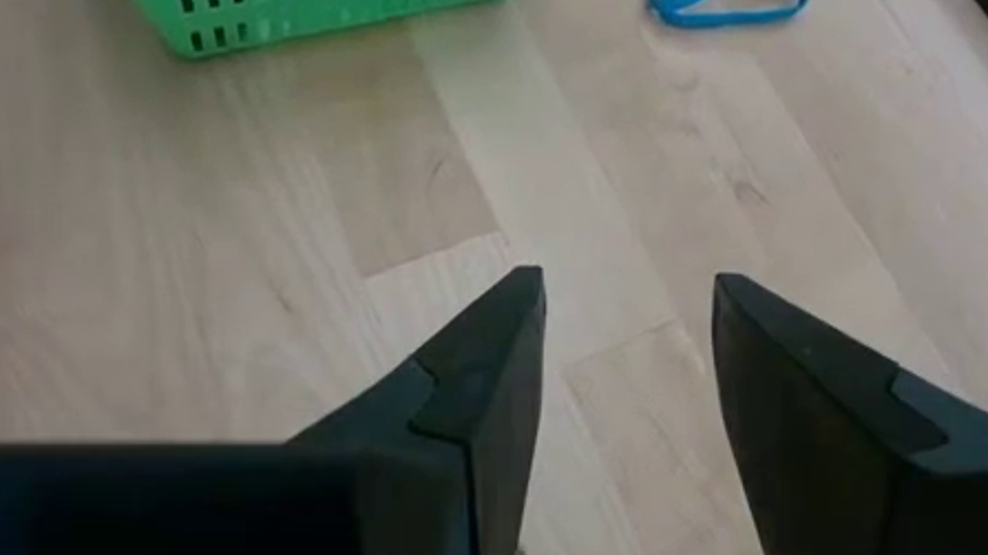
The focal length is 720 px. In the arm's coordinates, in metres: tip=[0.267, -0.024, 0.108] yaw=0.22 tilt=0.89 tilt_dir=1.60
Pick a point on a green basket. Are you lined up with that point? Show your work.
Green basket: pixel (242, 1)
Where the gripper would land if it went straight down: (511, 431)
Gap right in the image ≈ -0.093 m
Gap up in the image ≈ 0.114 m
Image right, in the arm's axes = (cos(yaw), sin(yaw)) = (cos(0.22), sin(0.22)) = (0.976, 0.218)
Image up, in the arm's axes = (-sin(yaw), cos(yaw)) = (-0.218, 0.976)
Move = gap right × image right + gap up × image up = -0.093 × (0.976, 0.218) + 0.114 × (-0.218, 0.976) = (-0.116, 0.091) m
Goal = tip + move = (0.267, -0.024) + (-0.116, 0.091) = (0.151, 0.067) m
Length of the move = √((-0.116)² + 0.091²) = 0.147 m
Lined up (within 0.02 m)? 0.147 ≥ 0.02, so no
